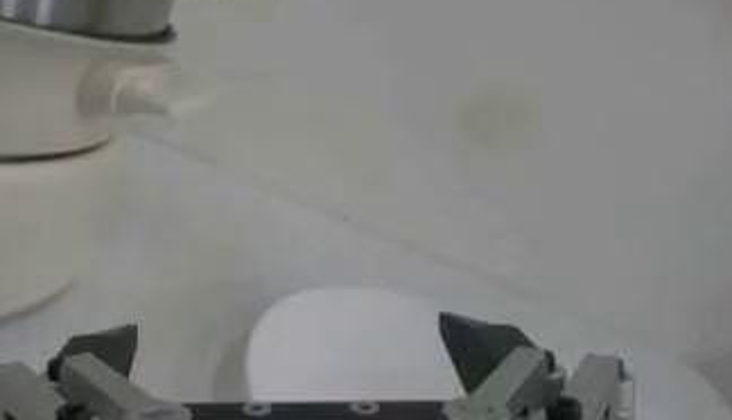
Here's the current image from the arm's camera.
### Camera-to-point at (486, 68) range? In meters, please. Tell me briefly.
The depth is 0.688 m.

### Camera-to-point at (401, 156) range? In meters, please. Tell me briefly.
The depth is 0.712 m.

### Camera-to-point at (285, 41) range? In meters, please. Tell me briefly.
The depth is 0.683 m.

### Camera-to-point at (80, 3) range? In meters, please. Tell me briefly.
The depth is 0.282 m.

### Camera-to-point at (346, 134) range? In meters, please. Tell me briefly.
The depth is 0.707 m.

